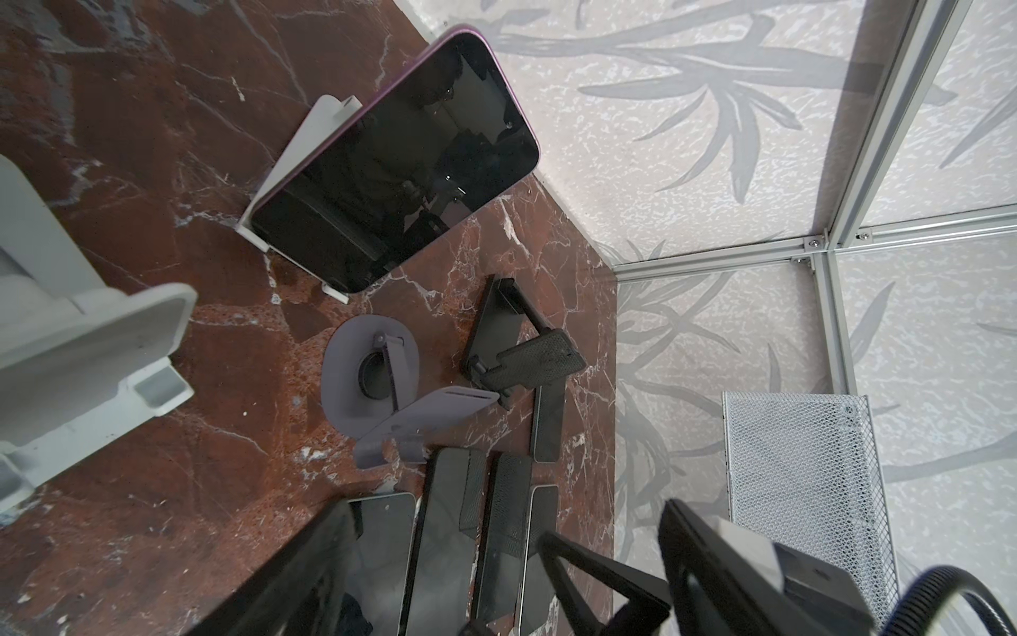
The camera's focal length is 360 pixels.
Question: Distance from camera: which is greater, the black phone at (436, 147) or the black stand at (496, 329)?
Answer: The black stand.

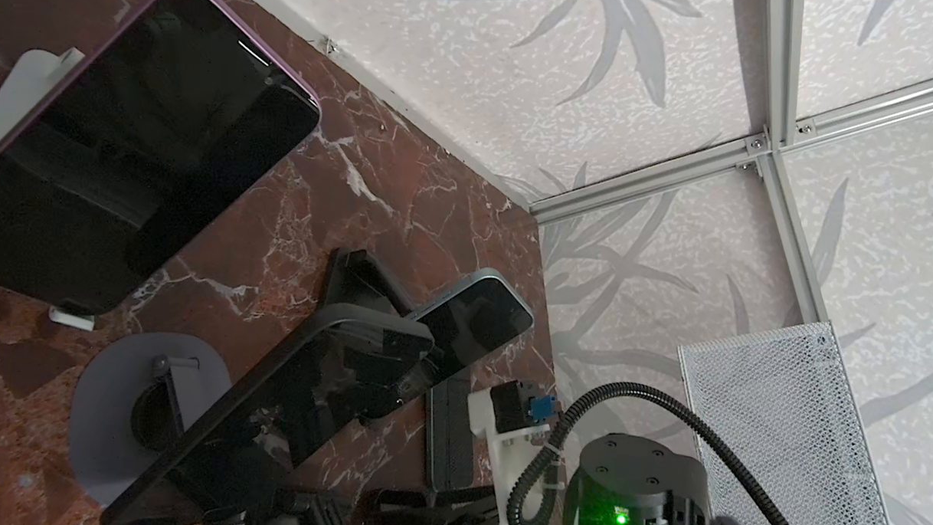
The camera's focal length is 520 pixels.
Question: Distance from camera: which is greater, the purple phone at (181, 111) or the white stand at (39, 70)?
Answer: The white stand.

